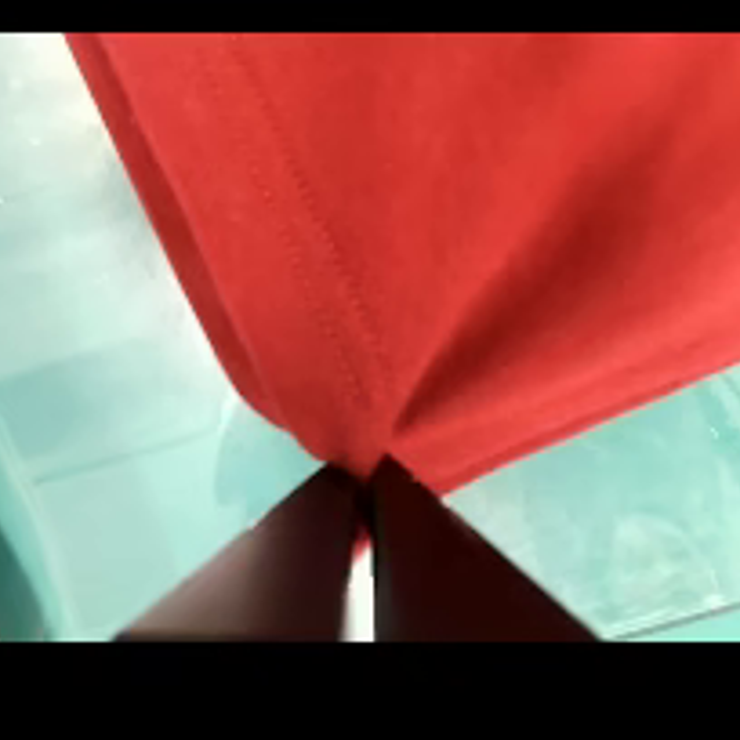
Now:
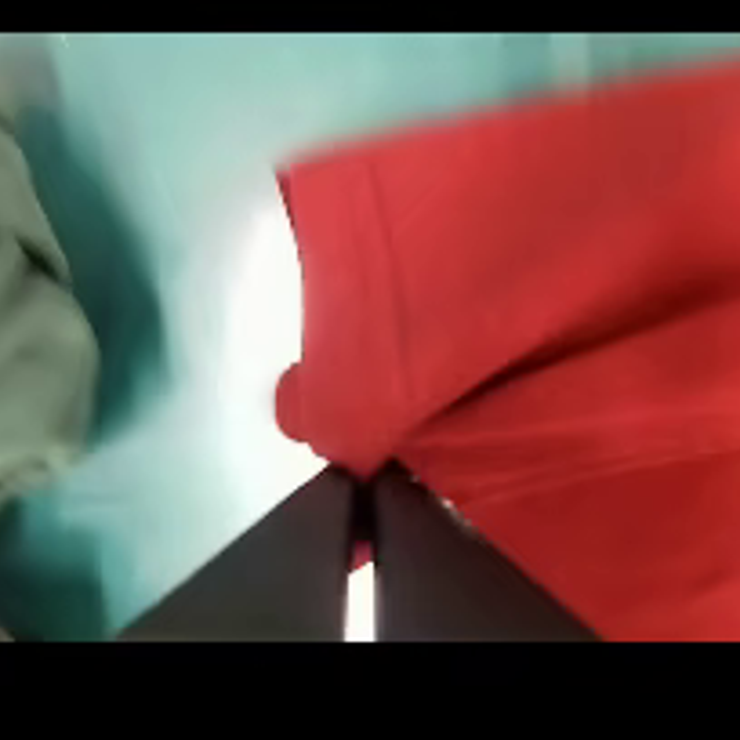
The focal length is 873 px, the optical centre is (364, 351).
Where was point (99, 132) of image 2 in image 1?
out of view
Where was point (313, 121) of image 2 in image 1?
out of view
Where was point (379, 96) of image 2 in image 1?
out of view
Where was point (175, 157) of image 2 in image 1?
out of view
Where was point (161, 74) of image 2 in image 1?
out of view
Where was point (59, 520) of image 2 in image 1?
out of view
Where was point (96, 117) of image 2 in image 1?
out of view
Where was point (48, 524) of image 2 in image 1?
out of view
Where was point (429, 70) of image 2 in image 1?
out of view
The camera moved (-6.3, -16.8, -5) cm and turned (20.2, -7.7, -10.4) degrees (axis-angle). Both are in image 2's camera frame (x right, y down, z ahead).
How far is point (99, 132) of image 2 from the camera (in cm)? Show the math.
Same point in image 1: out of view, so can't triangulate
Depth by eye: about 24.7 cm
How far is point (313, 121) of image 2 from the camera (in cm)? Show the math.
Same point in image 1: out of view, so can't triangulate
Depth by eye: about 23.7 cm
